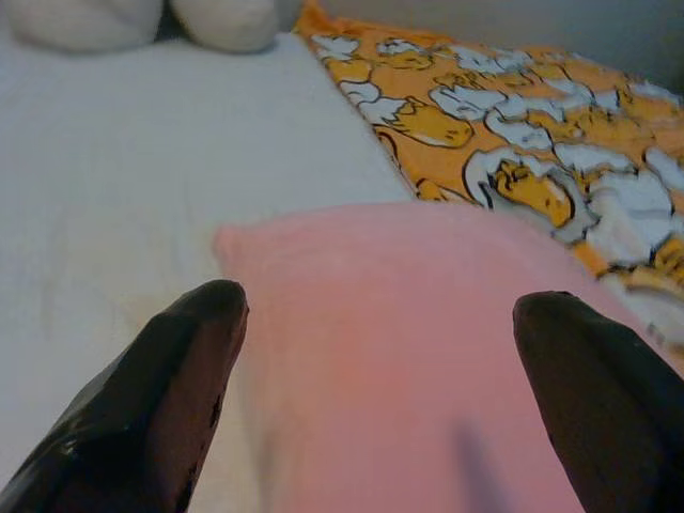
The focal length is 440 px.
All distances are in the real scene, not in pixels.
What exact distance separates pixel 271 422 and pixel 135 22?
0.883 metres

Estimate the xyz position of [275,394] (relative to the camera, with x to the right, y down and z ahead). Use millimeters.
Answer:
(-31, 62, 198)

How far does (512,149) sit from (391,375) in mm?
551

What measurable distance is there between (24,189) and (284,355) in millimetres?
411

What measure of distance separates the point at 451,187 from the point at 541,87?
1.709 feet

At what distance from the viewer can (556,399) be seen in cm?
8.7

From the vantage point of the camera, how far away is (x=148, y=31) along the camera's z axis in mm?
835

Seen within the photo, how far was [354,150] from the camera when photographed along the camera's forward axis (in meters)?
0.608

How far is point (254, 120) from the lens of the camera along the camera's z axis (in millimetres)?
641

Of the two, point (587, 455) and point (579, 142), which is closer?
point (587, 455)

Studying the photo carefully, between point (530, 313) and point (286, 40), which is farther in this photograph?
point (286, 40)

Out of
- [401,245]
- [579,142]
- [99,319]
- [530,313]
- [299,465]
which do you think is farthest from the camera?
[579,142]

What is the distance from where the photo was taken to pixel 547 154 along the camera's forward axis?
63.7 cm

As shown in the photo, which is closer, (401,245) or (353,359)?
(353,359)

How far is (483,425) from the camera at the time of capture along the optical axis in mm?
169

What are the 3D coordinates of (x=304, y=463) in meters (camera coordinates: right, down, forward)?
(-0.015, 0.079, 0.167)

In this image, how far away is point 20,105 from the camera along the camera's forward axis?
58.8 cm

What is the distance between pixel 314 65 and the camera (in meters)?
0.855

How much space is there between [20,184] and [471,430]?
1.673 ft

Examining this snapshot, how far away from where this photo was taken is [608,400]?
2.72 inches

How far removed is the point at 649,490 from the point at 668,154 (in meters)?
0.820

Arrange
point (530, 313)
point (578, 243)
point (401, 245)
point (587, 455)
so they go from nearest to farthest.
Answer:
point (587, 455), point (530, 313), point (401, 245), point (578, 243)

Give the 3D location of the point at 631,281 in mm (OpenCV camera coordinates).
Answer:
(286, 22, 427)
